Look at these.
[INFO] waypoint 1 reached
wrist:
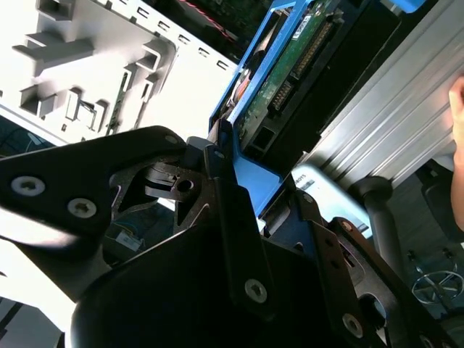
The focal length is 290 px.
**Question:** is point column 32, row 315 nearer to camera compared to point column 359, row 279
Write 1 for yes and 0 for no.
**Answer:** 0

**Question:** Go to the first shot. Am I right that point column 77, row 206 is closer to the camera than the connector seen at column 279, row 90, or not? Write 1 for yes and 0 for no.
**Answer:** 1

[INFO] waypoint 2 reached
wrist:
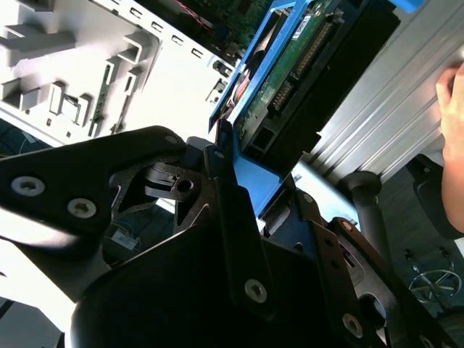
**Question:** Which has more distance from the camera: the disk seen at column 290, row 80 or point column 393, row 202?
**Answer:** point column 393, row 202

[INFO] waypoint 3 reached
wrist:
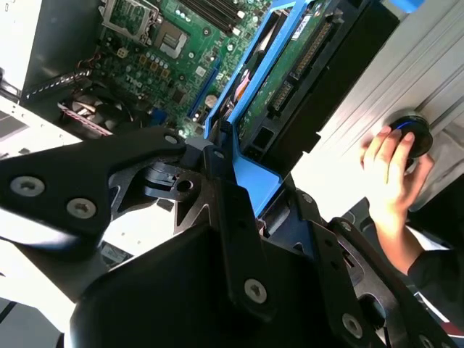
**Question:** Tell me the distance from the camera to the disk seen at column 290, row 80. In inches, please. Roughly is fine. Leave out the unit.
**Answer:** 5

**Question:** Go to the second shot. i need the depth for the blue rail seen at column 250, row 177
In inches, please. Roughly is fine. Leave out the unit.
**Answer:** 5

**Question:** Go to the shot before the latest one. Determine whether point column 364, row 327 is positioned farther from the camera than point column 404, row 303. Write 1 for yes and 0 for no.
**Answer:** 0

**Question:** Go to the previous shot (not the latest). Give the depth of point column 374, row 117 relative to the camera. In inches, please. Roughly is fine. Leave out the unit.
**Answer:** 19

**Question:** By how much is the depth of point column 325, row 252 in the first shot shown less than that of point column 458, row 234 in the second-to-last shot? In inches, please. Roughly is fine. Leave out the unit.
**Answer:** 23

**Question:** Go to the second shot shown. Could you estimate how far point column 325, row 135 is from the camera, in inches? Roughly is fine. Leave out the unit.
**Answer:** 19

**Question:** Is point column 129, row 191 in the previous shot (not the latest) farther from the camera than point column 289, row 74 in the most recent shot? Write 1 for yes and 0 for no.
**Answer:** 0

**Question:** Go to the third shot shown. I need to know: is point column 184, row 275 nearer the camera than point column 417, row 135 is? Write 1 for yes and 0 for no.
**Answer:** 1

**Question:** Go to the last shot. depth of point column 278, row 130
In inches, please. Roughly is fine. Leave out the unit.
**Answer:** 5

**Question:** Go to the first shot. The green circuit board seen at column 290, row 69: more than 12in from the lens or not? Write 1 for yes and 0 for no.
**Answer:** 0

